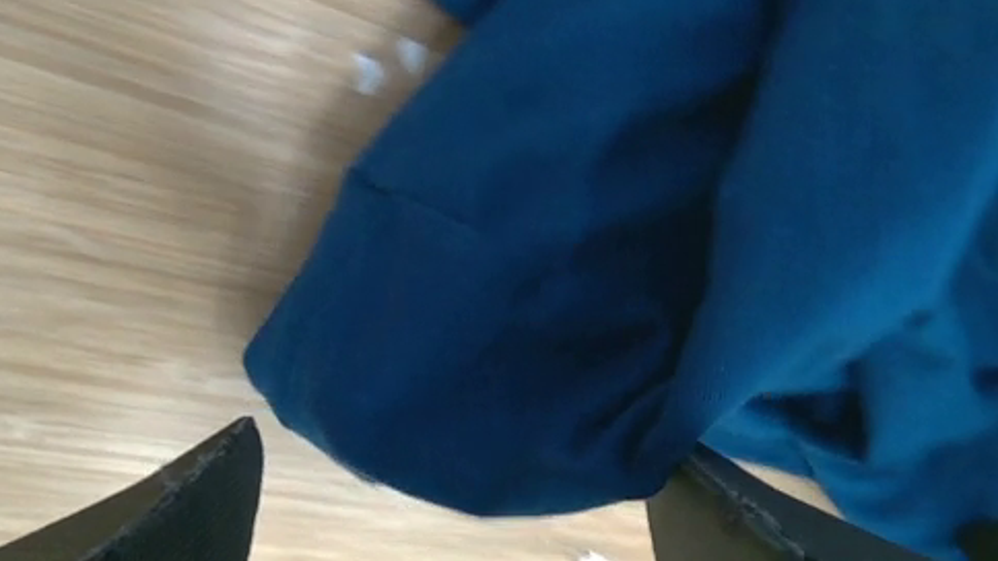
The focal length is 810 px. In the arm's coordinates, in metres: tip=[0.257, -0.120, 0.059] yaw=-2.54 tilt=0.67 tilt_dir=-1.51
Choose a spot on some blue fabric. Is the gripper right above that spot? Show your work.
Blue fabric: pixel (759, 178)
Where the gripper would land: (420, 404)
Offset right in the image ≈ 0.061 m
Offset up in the image ≈ 0.047 m
Image right, in the arm's axes = (cos(yaw), sin(yaw)) = (cos(-2.54), sin(-2.54)) = (-0.824, -0.566)
Image up, in the arm's axes = (-sin(yaw), cos(yaw)) = (0.566, -0.824)
Move = offset right * image right + offset up * image up = 0.061 * (-0.824, -0.566) + 0.047 * (0.566, -0.824) = (-0.024, -0.073) m
New position = tip + move = (0.257, -0.120) + (-0.024, -0.073) = (0.233, -0.193) m
Length of the move = sqrt((-0.024)^2 + (-0.073)^2) = 0.077 m
Lined up (within 0.02 m)? 0.077 >= 0.02, so no
